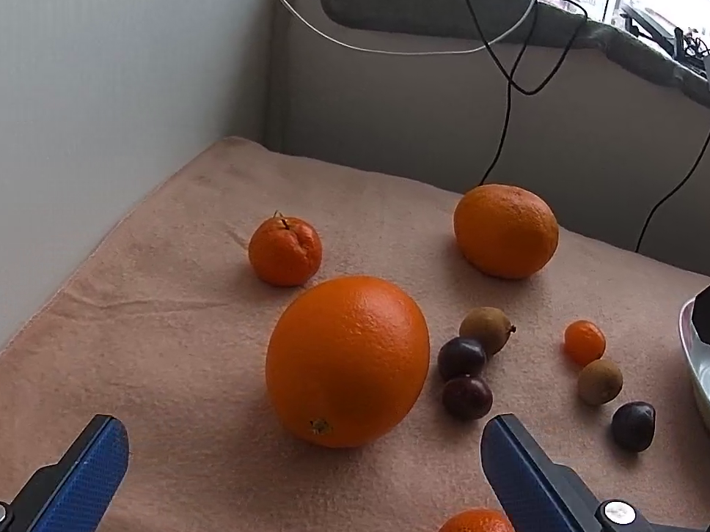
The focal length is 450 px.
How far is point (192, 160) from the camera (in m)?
0.351
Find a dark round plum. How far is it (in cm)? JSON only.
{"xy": [466, 394], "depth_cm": 18.9}
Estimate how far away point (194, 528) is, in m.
0.142
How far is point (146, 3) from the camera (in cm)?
21.2
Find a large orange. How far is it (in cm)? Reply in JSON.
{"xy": [348, 361], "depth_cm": 15.3}
